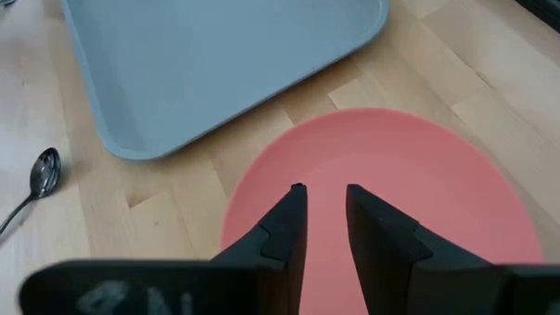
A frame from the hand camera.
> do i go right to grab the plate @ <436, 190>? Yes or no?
Yes.
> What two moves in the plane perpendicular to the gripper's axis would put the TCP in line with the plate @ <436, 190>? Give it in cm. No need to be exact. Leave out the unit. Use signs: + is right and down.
[11, 7]
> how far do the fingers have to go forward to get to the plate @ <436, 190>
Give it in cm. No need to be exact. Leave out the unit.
14
